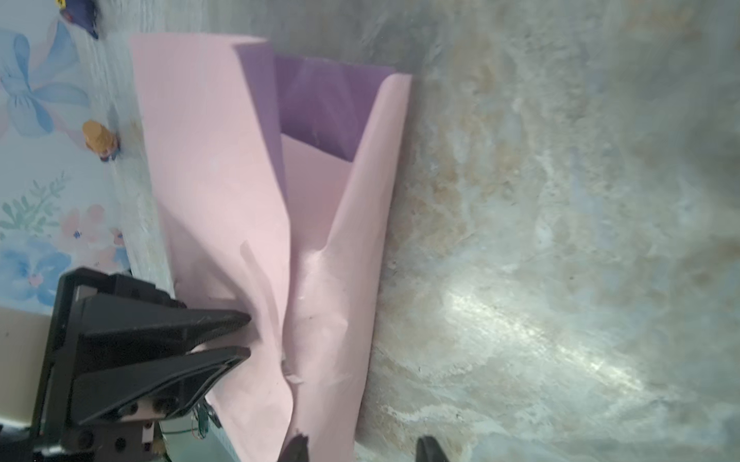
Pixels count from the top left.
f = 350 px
Tell me the distance between the camera and pixel 473,30. Answer in millimeters. Reply in plain English.

The distance from the camera to pixel 473,30 comes out to 150 mm.

Guess how far pixel 361,429 is from the lens. Answer in millimeters. Reply in plain English.

Pixel 361,429 appears at a camera distance of 272 mm.

Depth order question: does pixel 374,367 come after pixel 51,43 going away from the camera? (Y/N)

N

distance pixel 361,429 and pixel 244,326
Answer in millimeters. Reply in plain English.

The 3D distance between pixel 361,429 and pixel 244,326 comes to 147 mm.

Could you work out the distance between pixel 374,367 and pixel 473,30 (millimeters)? Reply in plain English.

The straight-line distance between pixel 374,367 and pixel 473,30 is 195 mm.

Depth estimate for pixel 483,323, please. Answer in millimeters. Reply in plain English.

The camera is separated from pixel 483,323 by 176 mm.

distance from camera to pixel 244,326 (millimeters)? Reply in plain English.

Seen from the camera, pixel 244,326 lies at a depth of 186 mm.

